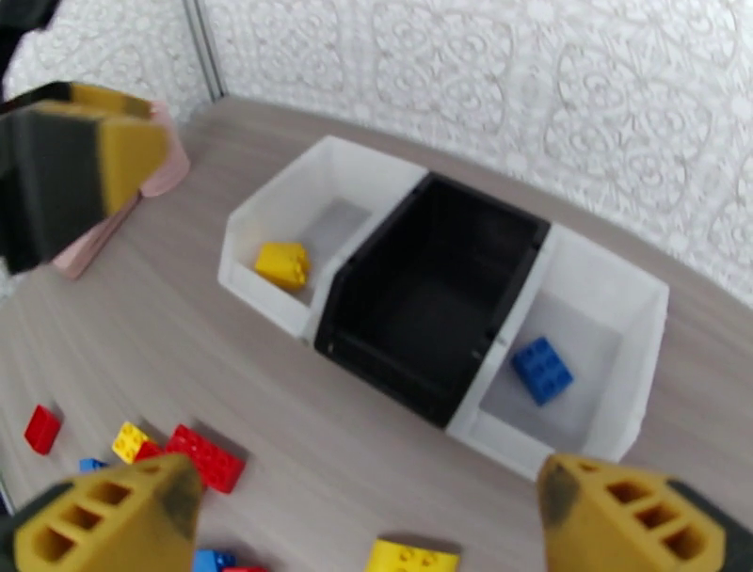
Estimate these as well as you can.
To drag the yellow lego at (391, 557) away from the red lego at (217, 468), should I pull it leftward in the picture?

no

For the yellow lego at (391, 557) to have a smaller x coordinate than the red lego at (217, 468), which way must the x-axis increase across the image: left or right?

left

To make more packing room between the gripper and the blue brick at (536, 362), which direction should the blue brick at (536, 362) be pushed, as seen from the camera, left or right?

right

